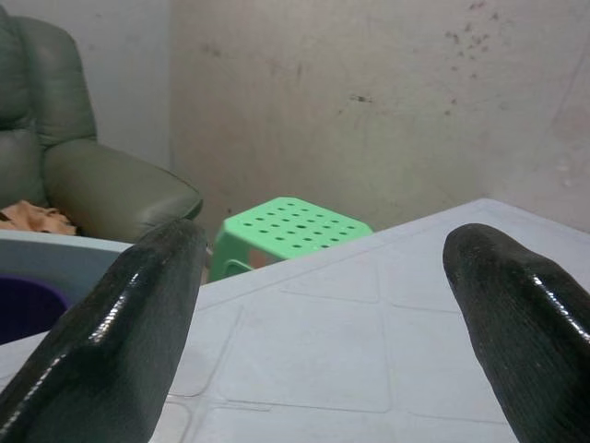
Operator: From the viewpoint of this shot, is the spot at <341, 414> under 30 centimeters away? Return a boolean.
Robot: true
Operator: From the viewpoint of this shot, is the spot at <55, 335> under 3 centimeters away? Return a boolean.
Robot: false
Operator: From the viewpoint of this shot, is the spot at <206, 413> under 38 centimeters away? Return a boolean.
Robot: true
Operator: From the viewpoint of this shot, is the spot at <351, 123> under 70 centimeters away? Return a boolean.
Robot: false
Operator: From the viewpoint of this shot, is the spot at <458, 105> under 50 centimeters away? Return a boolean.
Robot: false
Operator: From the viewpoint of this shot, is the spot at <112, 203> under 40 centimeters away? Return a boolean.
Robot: false
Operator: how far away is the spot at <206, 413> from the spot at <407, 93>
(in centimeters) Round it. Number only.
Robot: 77
